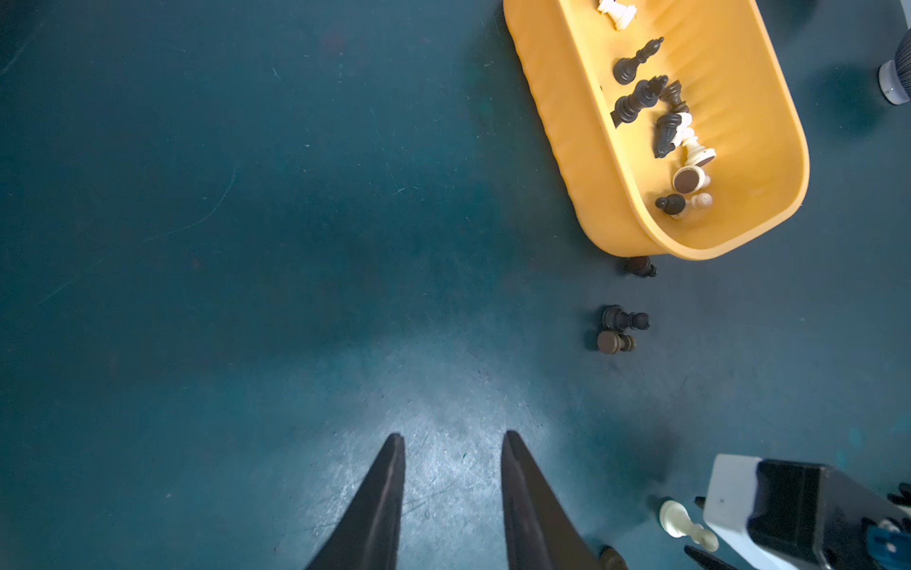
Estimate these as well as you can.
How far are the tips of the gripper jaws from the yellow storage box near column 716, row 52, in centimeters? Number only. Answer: 33.3
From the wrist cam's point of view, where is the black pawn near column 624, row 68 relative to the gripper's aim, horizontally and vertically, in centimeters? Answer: 13.9 to the right; 11.3 up
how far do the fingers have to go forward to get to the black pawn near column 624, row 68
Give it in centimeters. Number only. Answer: 23.6
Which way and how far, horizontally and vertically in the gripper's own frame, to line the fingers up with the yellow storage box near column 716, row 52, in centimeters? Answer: 20.6 to the right; 12.2 up
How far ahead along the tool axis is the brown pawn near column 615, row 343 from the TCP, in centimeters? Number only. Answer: 11.7
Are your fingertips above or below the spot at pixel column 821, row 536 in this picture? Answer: above
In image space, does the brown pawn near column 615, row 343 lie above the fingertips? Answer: yes
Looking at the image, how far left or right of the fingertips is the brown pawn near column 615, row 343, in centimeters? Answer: 11.4 to the right
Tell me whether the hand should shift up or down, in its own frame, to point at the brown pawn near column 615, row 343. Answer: down
